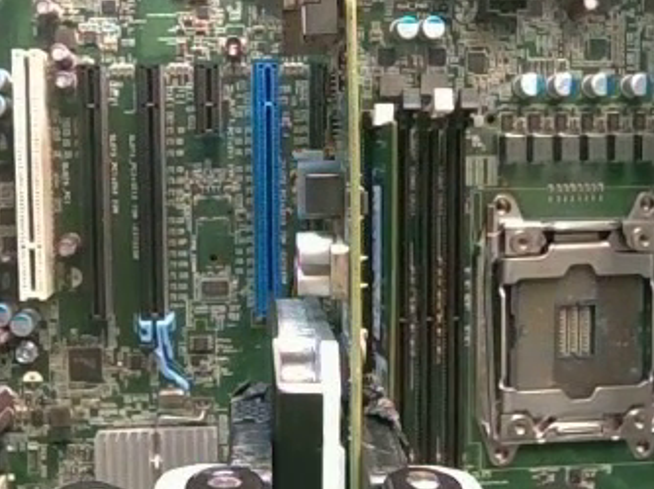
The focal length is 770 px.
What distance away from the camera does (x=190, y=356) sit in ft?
0.93

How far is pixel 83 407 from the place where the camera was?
281 mm

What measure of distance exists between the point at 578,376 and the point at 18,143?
8.72 inches

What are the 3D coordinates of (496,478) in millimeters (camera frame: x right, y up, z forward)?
(64, -89, 306)

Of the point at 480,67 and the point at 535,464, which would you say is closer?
the point at 480,67

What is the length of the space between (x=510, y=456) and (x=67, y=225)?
0.19m

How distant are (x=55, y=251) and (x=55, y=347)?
0.04m

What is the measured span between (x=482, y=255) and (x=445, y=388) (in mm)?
52

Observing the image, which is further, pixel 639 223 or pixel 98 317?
pixel 639 223

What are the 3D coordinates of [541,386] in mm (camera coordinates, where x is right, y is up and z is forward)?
(80, -53, 299)

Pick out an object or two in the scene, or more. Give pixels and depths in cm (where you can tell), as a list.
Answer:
- open processor socket [572, 333]: 30.0 cm
- gpu [312, 382]

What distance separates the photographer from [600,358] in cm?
30.2

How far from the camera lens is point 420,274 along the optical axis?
0.945 ft

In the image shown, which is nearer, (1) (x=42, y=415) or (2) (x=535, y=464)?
(1) (x=42, y=415)

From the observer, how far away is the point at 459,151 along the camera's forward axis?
27.9 centimetres

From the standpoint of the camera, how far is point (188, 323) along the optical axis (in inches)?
11.12

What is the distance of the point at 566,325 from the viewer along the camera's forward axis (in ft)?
0.98

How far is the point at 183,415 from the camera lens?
28.5cm
